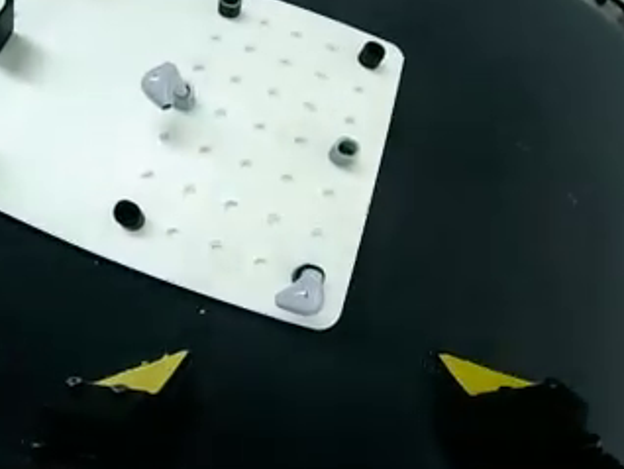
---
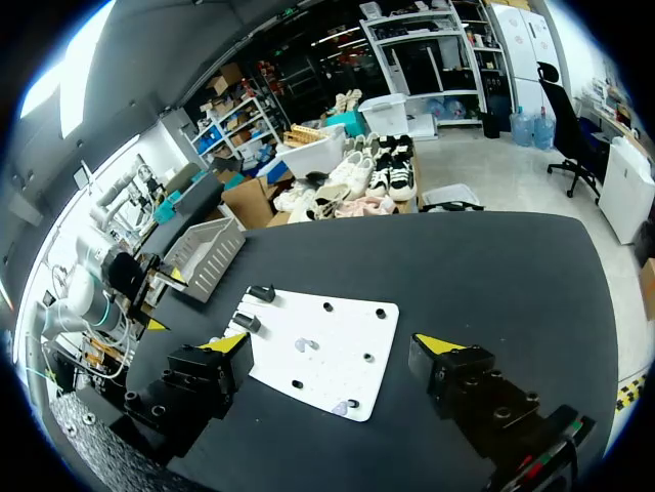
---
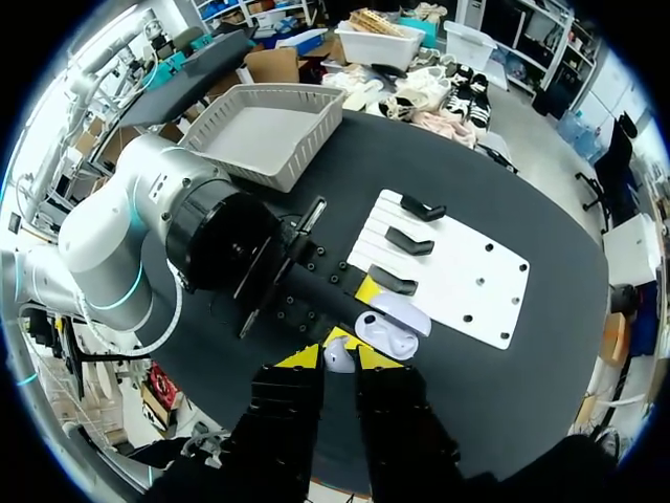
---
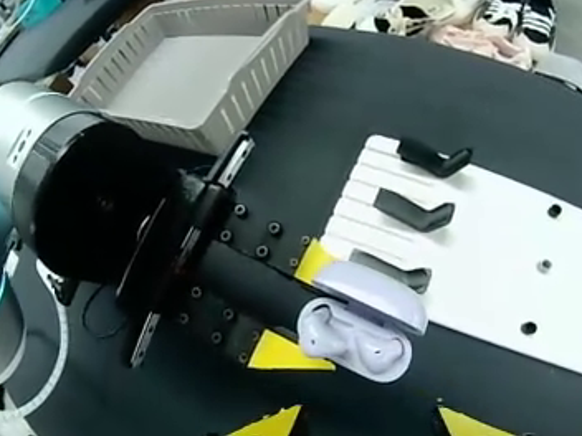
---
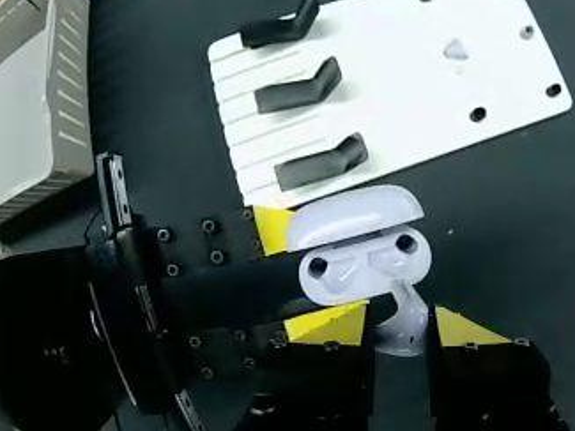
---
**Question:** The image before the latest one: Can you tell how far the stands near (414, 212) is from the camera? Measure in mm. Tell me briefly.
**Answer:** Somewhere near 282 mm.

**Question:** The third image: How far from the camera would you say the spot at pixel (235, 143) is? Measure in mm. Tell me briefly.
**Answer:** About 432 mm.

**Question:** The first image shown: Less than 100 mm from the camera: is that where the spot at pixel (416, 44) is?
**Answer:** No

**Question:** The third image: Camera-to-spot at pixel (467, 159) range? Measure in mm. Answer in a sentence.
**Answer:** That's 353 mm.

